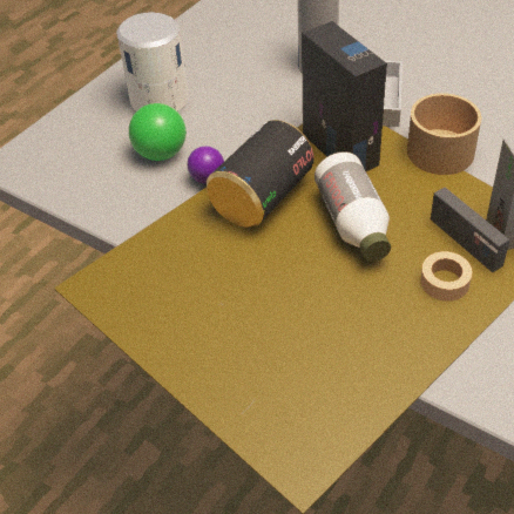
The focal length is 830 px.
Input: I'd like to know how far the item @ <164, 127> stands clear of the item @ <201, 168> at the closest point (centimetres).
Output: 2.2 centimeters
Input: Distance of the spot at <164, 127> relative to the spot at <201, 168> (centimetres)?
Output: 6.7 centimeters
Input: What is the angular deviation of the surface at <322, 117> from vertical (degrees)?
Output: 0 degrees
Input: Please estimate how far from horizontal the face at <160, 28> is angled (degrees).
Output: 0 degrees
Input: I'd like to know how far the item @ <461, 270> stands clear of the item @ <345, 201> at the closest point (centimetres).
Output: 3.6 centimeters
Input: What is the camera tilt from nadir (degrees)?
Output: 42 degrees
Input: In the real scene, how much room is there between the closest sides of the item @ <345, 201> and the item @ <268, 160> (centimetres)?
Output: 1.1 centimeters
